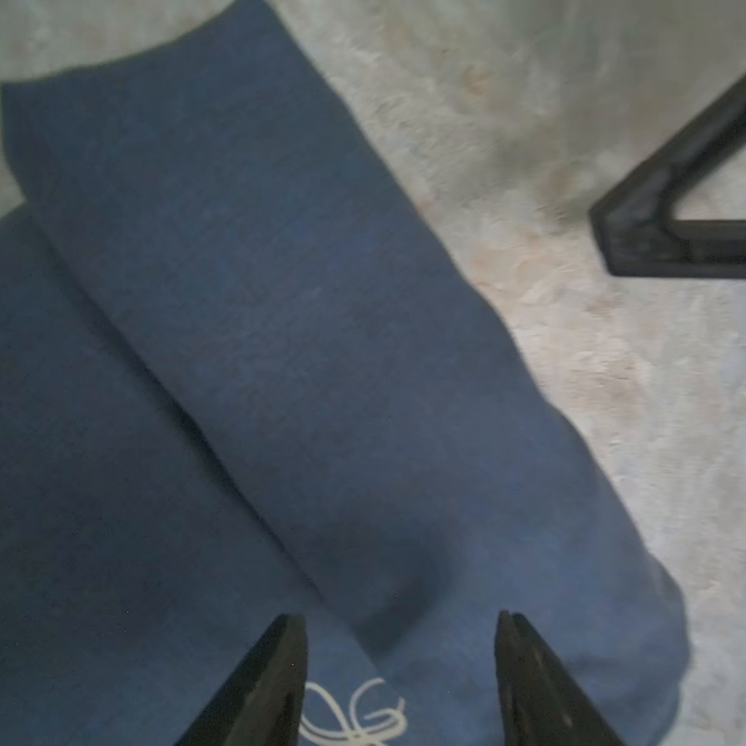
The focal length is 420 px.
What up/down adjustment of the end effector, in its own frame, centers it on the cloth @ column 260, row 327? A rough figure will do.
Up 5 centimeters.

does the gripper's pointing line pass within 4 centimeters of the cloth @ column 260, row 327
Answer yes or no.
No.

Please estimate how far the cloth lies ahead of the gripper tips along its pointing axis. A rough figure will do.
Approximately 5 centimeters.

